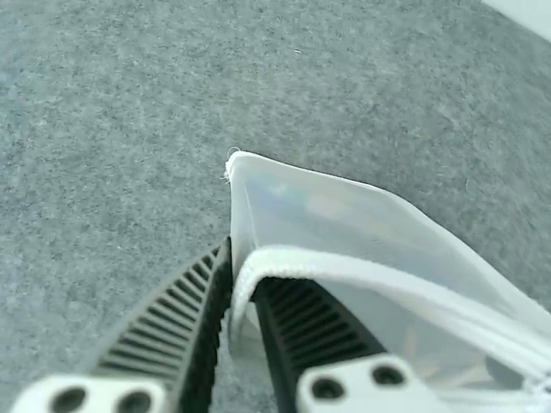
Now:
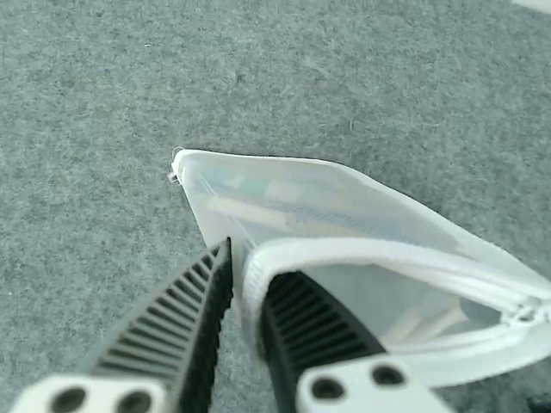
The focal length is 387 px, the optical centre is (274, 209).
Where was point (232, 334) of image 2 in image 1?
hidden
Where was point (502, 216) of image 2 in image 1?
out of view
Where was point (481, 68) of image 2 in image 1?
out of view
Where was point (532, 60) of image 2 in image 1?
out of view
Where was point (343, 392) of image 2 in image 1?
on the gripper
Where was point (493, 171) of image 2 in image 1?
out of view
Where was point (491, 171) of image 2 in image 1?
out of view
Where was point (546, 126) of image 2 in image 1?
out of view
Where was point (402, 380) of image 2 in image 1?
on the gripper
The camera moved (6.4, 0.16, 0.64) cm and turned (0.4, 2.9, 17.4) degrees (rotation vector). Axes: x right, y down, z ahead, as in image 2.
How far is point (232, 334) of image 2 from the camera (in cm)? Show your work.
Same point in image 1: hidden, so can't triangulate
Depth by eye ≈ 28.5 cm
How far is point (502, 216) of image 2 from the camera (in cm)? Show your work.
Same point in image 1: out of view, so can't triangulate
Depth by eye ≈ 34.9 cm
